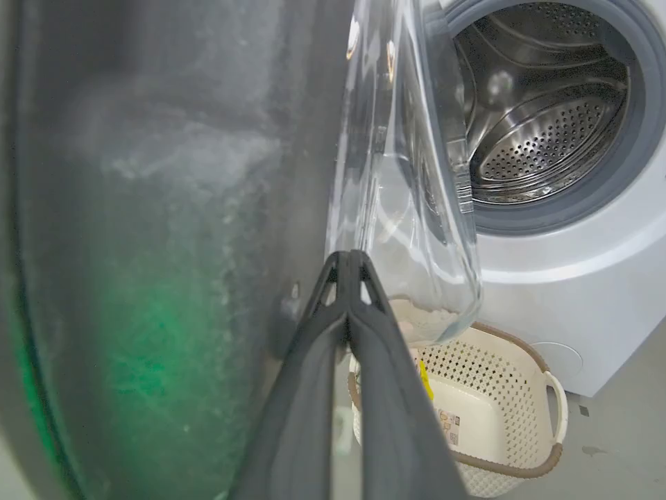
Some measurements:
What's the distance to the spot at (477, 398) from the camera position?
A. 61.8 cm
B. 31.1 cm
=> A
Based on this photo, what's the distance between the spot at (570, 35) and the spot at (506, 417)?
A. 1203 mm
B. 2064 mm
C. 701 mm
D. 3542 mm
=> C
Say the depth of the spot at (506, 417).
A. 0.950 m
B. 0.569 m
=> B
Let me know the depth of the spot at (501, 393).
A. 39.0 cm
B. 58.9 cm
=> B
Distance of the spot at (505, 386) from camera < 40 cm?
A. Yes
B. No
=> B
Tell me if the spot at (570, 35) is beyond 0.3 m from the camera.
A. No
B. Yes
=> B
